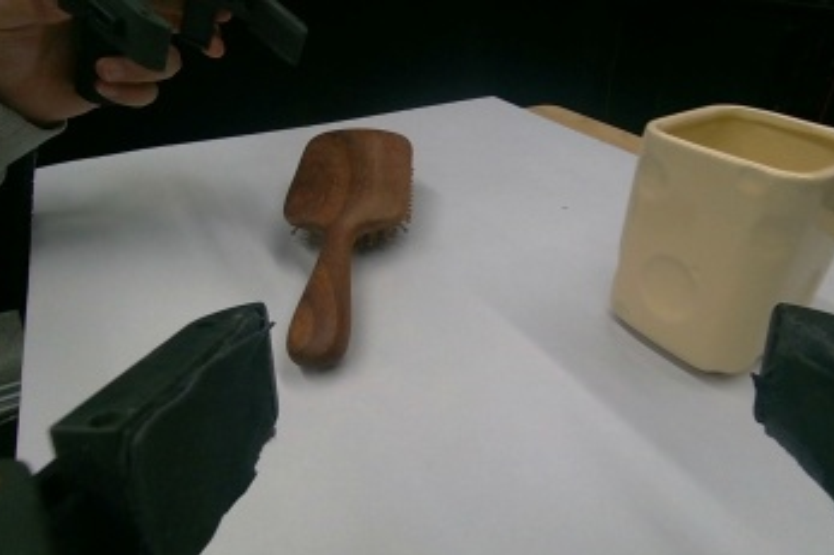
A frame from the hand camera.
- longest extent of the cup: 13.5 cm
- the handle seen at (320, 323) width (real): 2.5 cm
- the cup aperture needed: 9.5 cm
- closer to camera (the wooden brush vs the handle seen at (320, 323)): the handle
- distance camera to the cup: 20.2 cm
